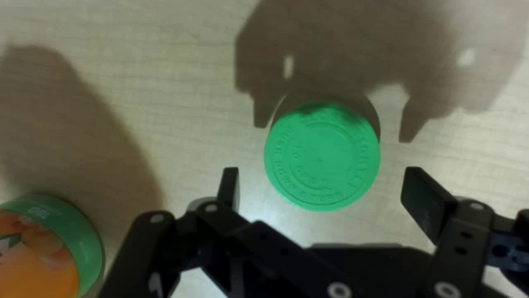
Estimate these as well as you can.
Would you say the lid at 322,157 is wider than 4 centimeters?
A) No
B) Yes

B

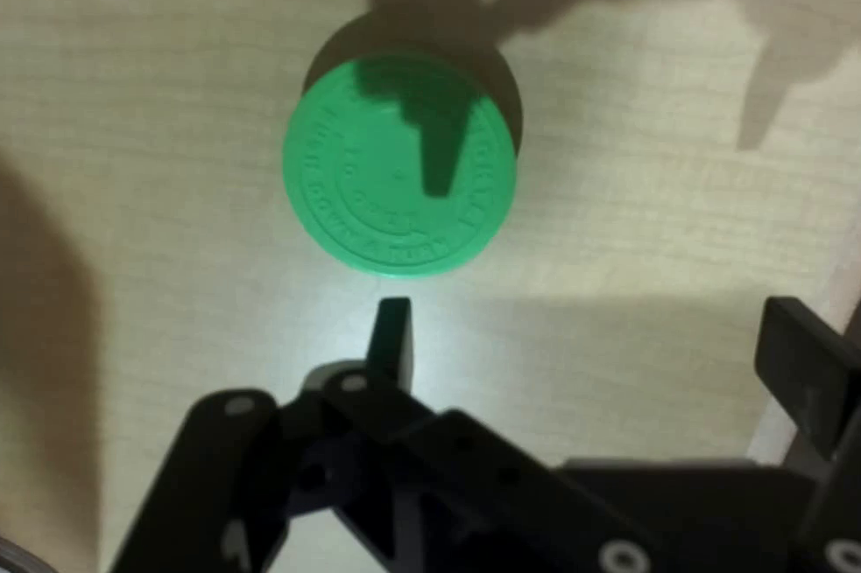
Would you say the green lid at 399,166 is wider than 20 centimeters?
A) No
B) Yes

A

